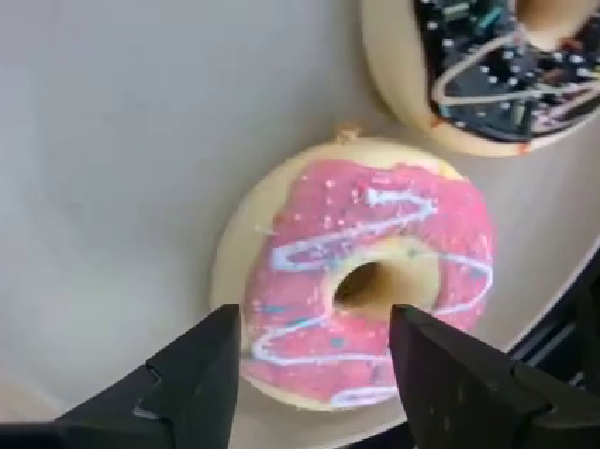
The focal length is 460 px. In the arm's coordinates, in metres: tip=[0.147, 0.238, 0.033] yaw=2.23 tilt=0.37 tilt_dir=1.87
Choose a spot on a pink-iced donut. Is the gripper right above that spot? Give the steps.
Pink-iced donut: pixel (369, 282)
Going straight down, the gripper lands at: (308, 303)
Offset right in the image ≈ 0.024 m
Offset up in the image ≈ -0.005 m (measured in the arm's xy plane; from this camera angle, the point appears above the landing spot)
Image right, in the arm's axes = (cos(yaw), sin(yaw)) = (cos(2.23), sin(2.23)) = (-0.612, 0.790)
Image up, in the arm's axes = (-sin(yaw), cos(yaw)) = (-0.790, -0.612)
Move = offset right × image right + offset up × image up = 0.024 × (-0.612, 0.790) + (-0.005) × (-0.790, -0.612) = (-0.011, 0.022) m
New position = tip + move = (0.147, 0.238) + (-0.011, 0.022) = (0.136, 0.260) m
Length of the move = √((-0.011)² + 0.022²) = 0.025 m
Lined up (within 0.02 m)? 0.025 ≥ 0.02, so no
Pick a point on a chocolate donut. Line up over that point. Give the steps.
Chocolate donut: pixel (538, 55)
Going straight down, the gripper lands at: (308, 303)
Offset right in the image ≈ 0.058 m
Offset up in the image ≈ 0.059 m
Image right, in the arm's axes = (cos(yaw), sin(yaw)) = (cos(2.23), sin(2.23)) = (-0.612, 0.790)
Image up, in the arm's axes = (-sin(yaw), cos(yaw)) = (-0.790, -0.612)
Move = offset right × image right + offset up × image up = 0.058 × (-0.612, 0.790) + 0.059 × (-0.790, -0.612) = (-0.082, 0.010) m
New position = tip + move = (0.147, 0.238) + (-0.082, 0.010) = (0.065, 0.248) m
Length of the move = √((-0.082)² + 0.010²) = 0.083 m
Already lined up (within 0.02 m)? 0.083 ≥ 0.02, so no
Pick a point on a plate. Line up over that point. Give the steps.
Plate: pixel (45, 183)
Going straight down, the gripper lands at: (308, 303)
Offset right in the image ≈ -0.056 m
Offset up in the image ≈ 0.034 m
Image right, in the arm's axes = (cos(yaw), sin(yaw)) = (cos(2.23), sin(2.23)) = (-0.612, 0.790)
Image up, in the arm's axes = (-sin(yaw), cos(yaw)) = (-0.790, -0.612)
Move = offset right × image right + offset up × image up = -0.056 × (-0.612, 0.790) + 0.034 × (-0.790, -0.612) = (0.007, -0.065) m
New position = tip + move = (0.147, 0.238) + (0.007, -0.065) = (0.154, 0.173) m
Length of the move = √(0.007² + (-0.065)²) = 0.065 m
Already lined up (within 0.02 m)? 0.065 ≥ 0.02, so no
